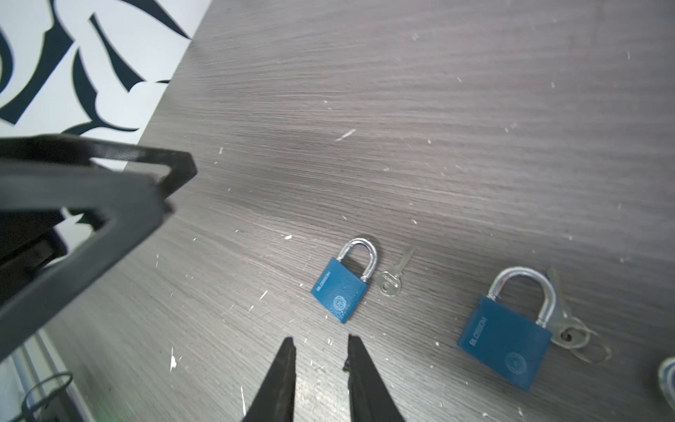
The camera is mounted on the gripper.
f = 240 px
Input: Along its longest axis, how long is the padlock at (505, 340)?
Output: Estimated 6.2cm.
Input: Taking depth into account, what's the distance between the thin metal key at (387, 280) and the padlock at (505, 340)?
Output: The distance is about 7.7cm.
Input: Give the depth of the padlock at (505, 340) relative to the camera.
Output: The depth is 13.9cm.
